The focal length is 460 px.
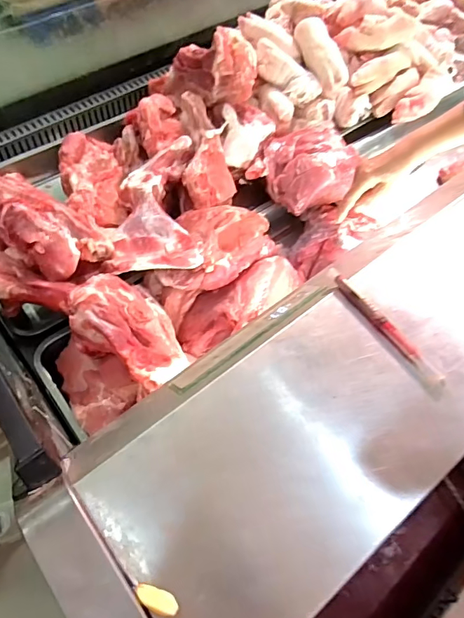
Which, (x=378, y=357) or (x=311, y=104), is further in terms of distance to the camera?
(x=311, y=104)

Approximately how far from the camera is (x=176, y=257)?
27.22 inches

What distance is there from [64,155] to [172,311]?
411 millimetres

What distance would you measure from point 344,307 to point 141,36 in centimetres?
98.4

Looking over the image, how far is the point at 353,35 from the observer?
1.015 m

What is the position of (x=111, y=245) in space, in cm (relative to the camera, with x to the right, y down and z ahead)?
(-18.4, -9.7, 70.0)

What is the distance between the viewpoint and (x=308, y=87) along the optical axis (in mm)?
987

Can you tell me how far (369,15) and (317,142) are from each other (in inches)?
21.06

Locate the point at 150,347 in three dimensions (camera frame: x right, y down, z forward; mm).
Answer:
(-109, 51, 613)

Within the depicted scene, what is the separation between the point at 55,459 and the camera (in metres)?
0.348

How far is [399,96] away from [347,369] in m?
0.855

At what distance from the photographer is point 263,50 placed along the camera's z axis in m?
1.001

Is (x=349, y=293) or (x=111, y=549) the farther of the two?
(x=349, y=293)

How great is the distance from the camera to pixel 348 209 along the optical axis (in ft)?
2.414

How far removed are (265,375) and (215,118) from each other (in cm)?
67.7

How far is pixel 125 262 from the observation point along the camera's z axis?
0.684m

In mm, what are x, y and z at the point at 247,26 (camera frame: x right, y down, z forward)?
(36, -644, 1050)

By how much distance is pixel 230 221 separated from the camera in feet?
2.510

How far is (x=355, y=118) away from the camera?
102.7 centimetres

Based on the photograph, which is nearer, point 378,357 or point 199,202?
point 378,357

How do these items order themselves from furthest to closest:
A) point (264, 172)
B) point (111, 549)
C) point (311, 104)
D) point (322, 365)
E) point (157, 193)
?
1. point (311, 104)
2. point (264, 172)
3. point (157, 193)
4. point (322, 365)
5. point (111, 549)

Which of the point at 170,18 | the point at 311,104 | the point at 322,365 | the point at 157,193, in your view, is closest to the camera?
the point at 322,365

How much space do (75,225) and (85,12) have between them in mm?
600
